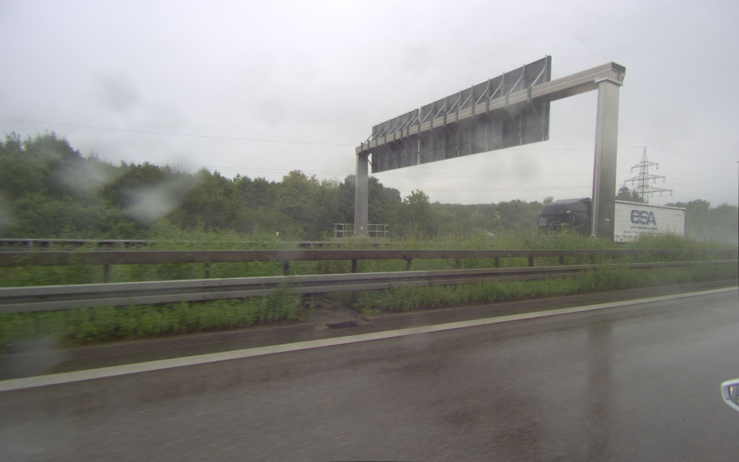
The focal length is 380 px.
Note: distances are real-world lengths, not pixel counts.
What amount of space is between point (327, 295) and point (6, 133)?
195 feet

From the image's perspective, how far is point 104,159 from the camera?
4909 centimetres

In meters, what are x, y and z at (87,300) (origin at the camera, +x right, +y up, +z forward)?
(-3.72, -0.84, 4.95)

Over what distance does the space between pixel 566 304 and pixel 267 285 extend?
20.6 ft

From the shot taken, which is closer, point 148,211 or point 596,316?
point 596,316

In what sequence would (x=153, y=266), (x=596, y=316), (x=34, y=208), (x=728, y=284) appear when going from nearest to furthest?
(x=153, y=266) → (x=596, y=316) → (x=728, y=284) → (x=34, y=208)

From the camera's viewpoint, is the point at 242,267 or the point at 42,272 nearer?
the point at 42,272

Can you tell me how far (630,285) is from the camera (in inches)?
436

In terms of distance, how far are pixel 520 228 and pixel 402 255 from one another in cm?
645

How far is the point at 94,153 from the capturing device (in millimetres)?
49628

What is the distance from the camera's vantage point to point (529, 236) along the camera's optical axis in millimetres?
12494

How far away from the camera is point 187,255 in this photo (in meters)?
5.81

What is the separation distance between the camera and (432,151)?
24916mm

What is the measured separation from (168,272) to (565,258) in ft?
35.7

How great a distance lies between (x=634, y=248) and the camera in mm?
12516

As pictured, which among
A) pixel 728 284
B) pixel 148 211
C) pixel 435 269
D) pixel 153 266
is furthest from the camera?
pixel 148 211

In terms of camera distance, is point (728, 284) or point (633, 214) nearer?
point (728, 284)

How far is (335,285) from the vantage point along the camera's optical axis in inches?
268

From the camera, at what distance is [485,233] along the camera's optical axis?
1128 centimetres

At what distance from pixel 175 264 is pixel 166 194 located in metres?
43.3

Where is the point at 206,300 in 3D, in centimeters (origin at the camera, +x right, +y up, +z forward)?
(-252, -98, 575)

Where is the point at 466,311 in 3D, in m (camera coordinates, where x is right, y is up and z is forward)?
(1.99, -1.58, 8.00)

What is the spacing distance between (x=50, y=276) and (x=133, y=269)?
96cm
